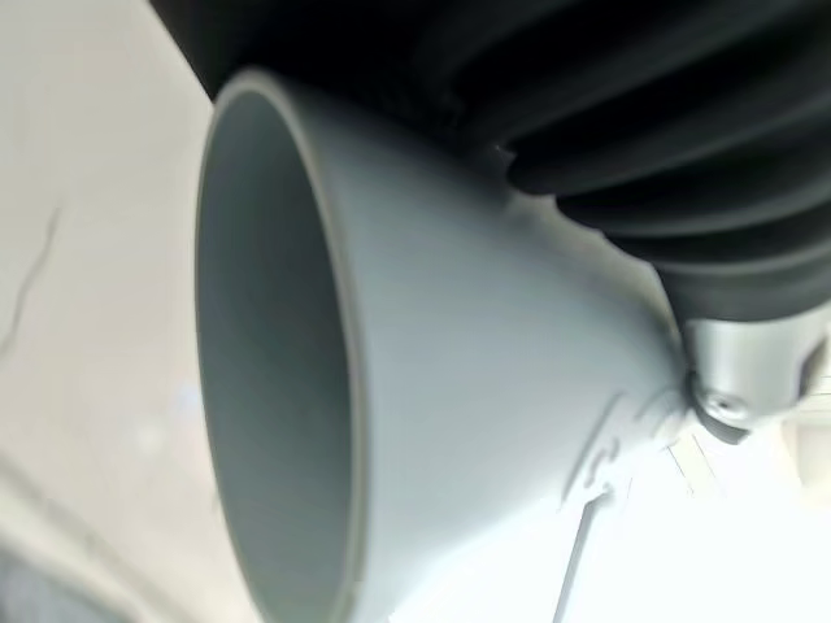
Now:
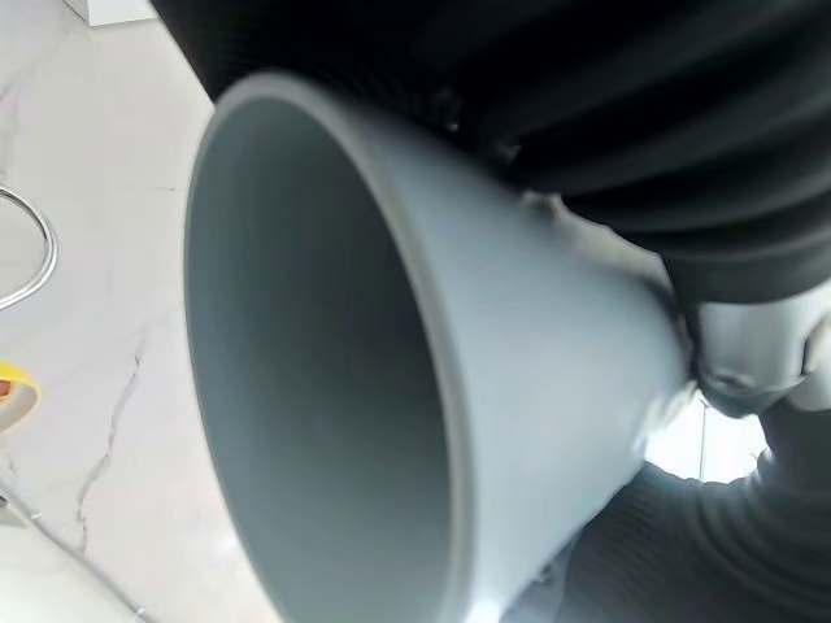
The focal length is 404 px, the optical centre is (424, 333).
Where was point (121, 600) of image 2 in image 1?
[35, 489]
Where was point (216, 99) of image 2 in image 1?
on the gripper
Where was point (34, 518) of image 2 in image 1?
out of view
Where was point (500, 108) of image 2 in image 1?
on the gripper
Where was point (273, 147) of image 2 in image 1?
moved
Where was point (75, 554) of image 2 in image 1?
out of view
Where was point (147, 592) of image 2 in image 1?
[65, 484]
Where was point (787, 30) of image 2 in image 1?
on the gripper
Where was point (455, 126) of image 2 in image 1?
on the gripper
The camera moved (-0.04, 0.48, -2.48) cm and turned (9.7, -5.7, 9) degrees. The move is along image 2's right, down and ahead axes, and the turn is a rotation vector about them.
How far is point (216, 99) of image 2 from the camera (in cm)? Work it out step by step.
Match in image 1: it moves with the camera, so can't triangulate
Depth by eye ≈ 7.2 cm
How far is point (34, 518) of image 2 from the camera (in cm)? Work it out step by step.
Match in image 1: out of view, so can't triangulate
Depth by eye ≈ 59.6 cm
